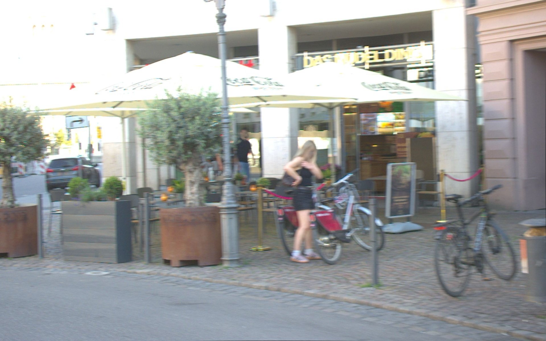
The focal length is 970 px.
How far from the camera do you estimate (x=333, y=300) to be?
33.1 feet

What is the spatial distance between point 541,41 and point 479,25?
2130 mm

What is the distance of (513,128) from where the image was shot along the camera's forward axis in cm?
1895

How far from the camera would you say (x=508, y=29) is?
62.3ft

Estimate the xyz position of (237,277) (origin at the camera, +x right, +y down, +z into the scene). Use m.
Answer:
(-0.40, 1.30, 11.50)

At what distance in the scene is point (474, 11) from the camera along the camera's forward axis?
20168 mm

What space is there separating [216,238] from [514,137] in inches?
336

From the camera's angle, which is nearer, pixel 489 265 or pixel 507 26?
pixel 489 265

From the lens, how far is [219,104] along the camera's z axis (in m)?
12.5

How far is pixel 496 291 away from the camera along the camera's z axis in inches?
396

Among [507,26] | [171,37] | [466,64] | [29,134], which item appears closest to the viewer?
[29,134]

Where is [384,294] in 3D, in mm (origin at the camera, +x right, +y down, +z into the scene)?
(1182, 1324, 10172)

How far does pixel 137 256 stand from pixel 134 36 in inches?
471

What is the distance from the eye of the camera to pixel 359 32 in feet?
80.3

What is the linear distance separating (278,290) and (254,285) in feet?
1.56

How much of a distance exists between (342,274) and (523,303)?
2.57 meters

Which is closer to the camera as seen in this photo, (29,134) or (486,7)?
(29,134)

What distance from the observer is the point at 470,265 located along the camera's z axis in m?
9.86

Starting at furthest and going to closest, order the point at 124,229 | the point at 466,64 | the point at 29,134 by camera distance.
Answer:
1. the point at 466,64
2. the point at 29,134
3. the point at 124,229

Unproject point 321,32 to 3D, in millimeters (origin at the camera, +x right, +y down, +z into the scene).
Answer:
(1255, -3322, 24242)

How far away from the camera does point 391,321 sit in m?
9.01

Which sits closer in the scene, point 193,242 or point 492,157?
point 193,242

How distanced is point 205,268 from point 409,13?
10826 mm
